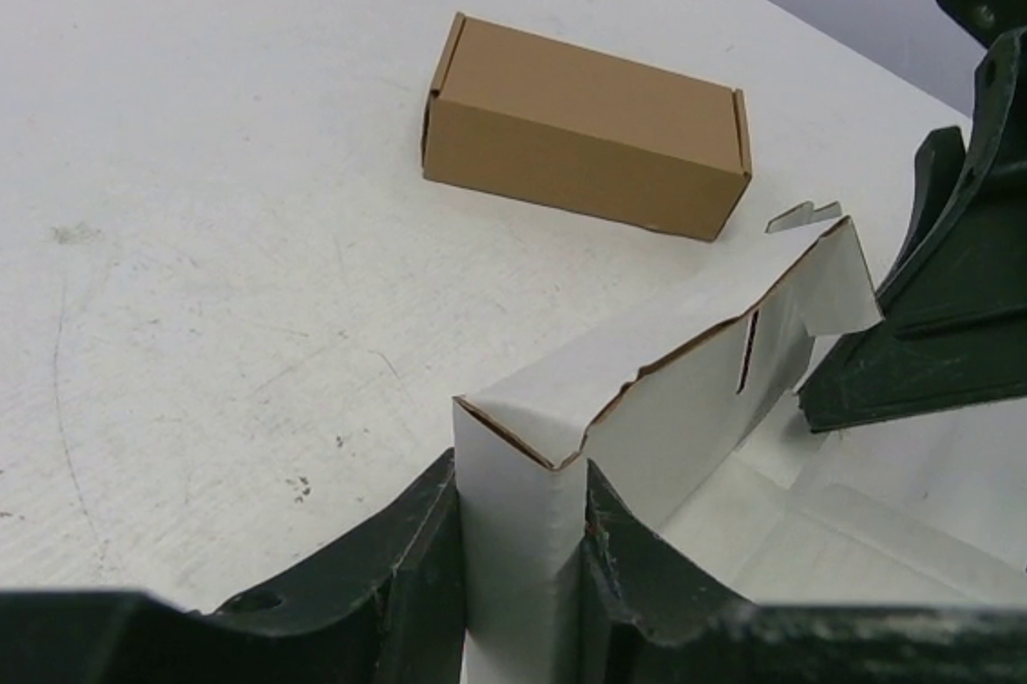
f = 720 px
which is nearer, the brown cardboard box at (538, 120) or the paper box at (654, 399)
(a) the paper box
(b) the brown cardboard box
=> (a)
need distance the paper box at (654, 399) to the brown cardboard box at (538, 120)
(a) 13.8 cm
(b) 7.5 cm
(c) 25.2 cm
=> (c)
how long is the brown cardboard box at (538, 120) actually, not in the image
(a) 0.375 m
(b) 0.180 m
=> (b)
